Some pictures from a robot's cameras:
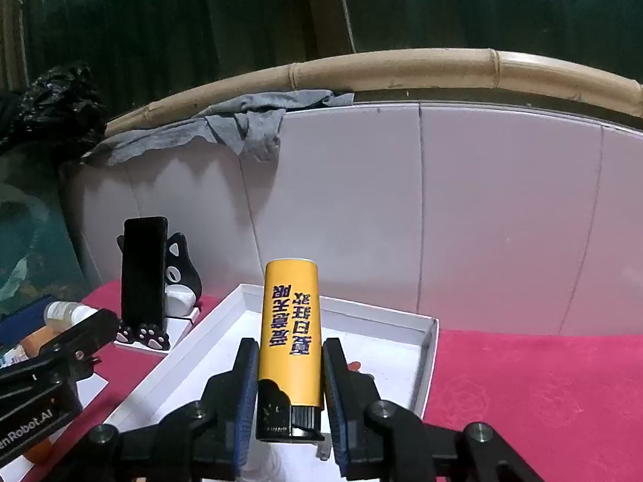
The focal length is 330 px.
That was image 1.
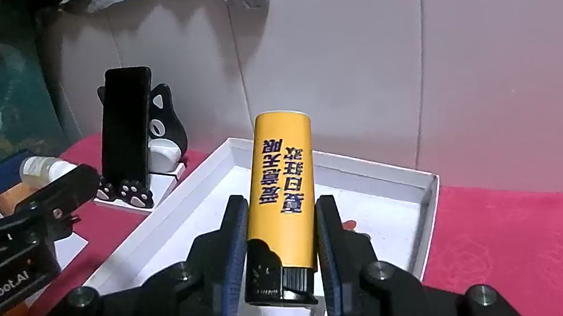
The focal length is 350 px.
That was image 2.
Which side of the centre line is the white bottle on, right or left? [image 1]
Left

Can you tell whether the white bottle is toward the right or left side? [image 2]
Left

